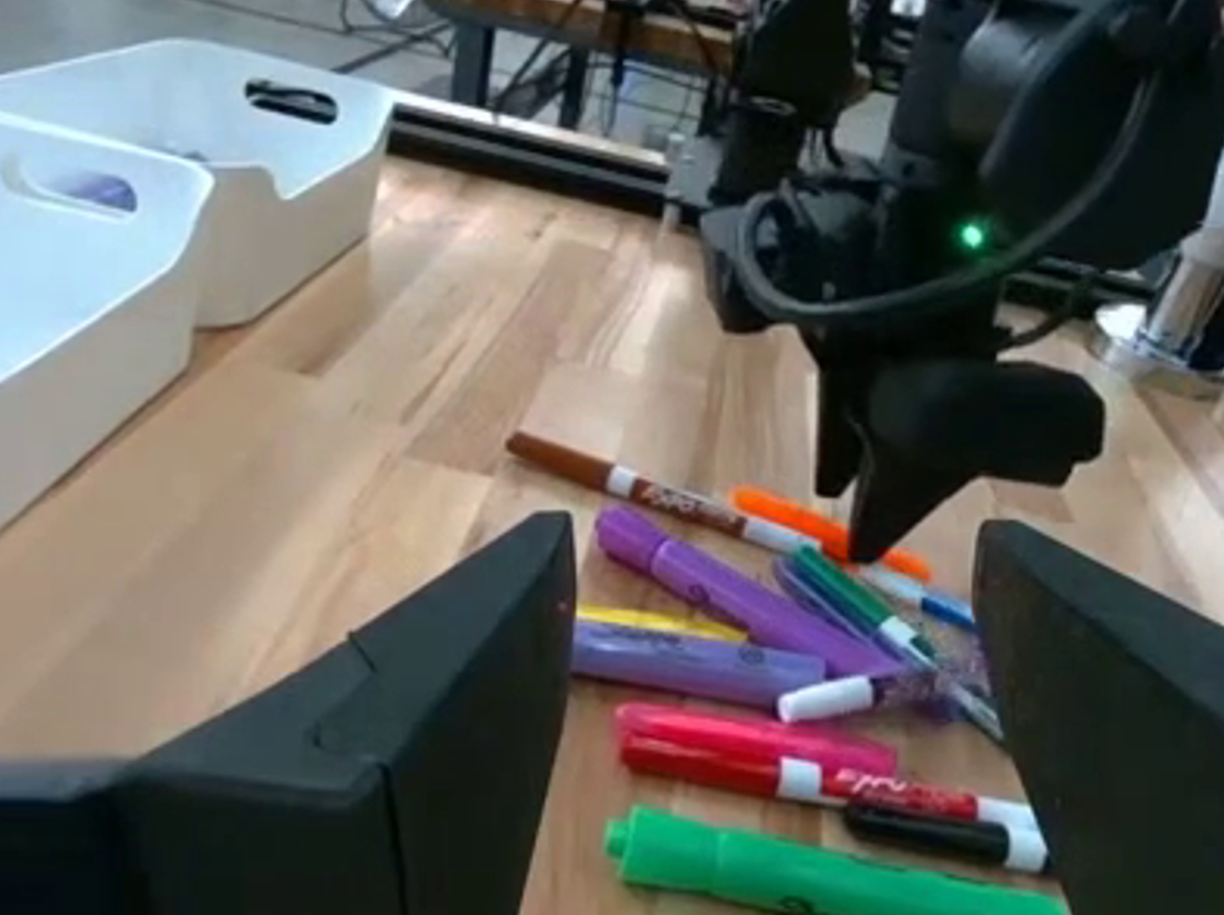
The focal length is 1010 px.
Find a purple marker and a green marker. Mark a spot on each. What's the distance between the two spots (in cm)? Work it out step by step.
Purple marker: at (674, 561), depth ≈ 36.3 cm
Green marker: at (845, 900), depth ≈ 25.4 cm
Difference across the image ≈ 8.3 cm
Depth difference = 36.3 - 25.4 = 10.9 cm
Straight-line distance = √(difference across the image² + depth difference²) = √(8.3² + 10.9²) = 13.7 cm
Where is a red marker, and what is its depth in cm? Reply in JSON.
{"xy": [792, 779], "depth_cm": 28.8}
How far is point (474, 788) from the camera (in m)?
0.07
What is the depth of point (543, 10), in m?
1.68
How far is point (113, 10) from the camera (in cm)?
396.9
